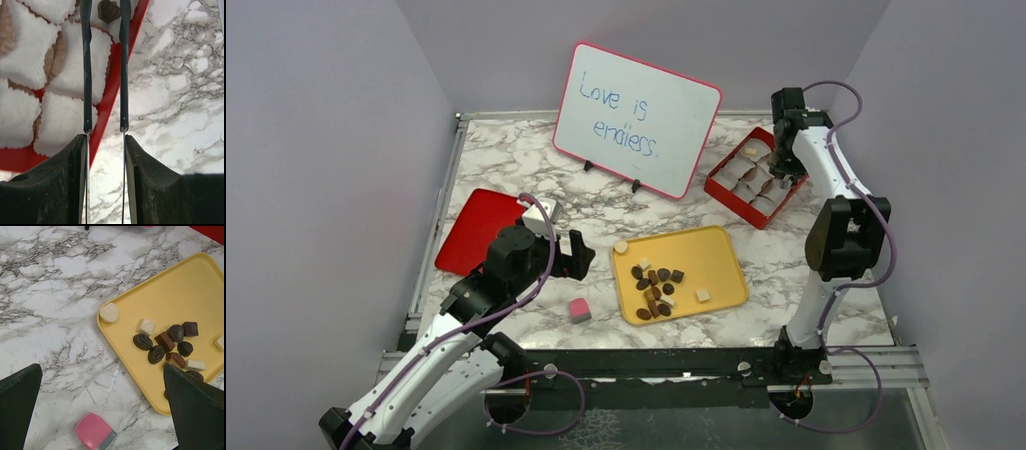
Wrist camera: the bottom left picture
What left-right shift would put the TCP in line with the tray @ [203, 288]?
20.2 cm to the right

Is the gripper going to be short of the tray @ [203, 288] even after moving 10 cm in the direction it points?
Yes

